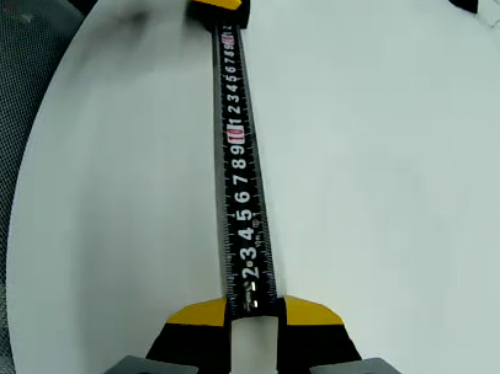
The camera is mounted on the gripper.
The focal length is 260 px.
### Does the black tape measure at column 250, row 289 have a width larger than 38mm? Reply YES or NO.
NO

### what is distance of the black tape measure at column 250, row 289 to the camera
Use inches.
4.2in from the camera.

